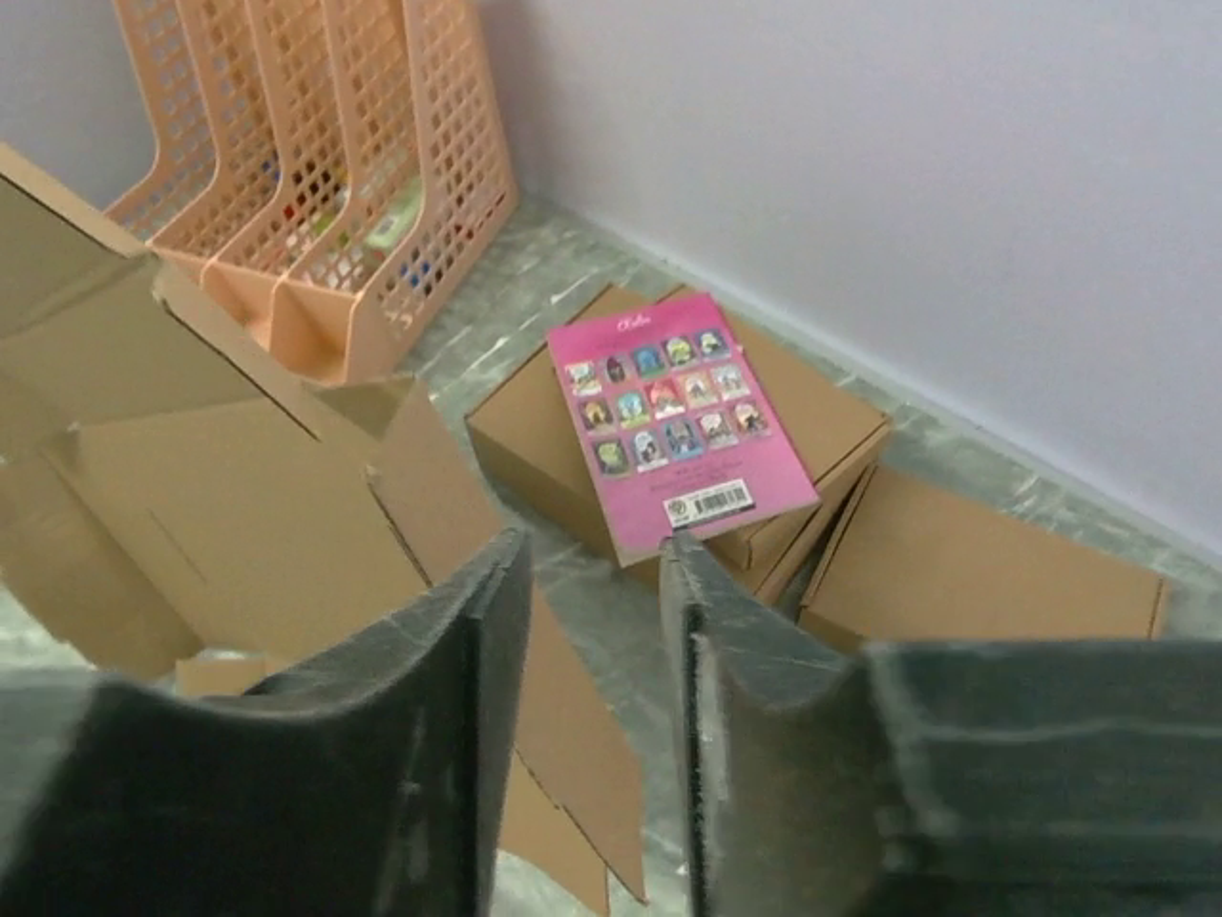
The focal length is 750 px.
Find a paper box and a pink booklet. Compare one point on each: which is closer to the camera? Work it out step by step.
Paper box: pixel (524, 438), depth: about 55.4 cm
Pink booklet: pixel (684, 444), depth: about 49.0 cm
Compare the depths: 49.0 < 55.4
Closer to the camera: pink booklet
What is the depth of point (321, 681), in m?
0.08
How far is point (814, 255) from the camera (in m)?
0.63
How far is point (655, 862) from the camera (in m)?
0.42
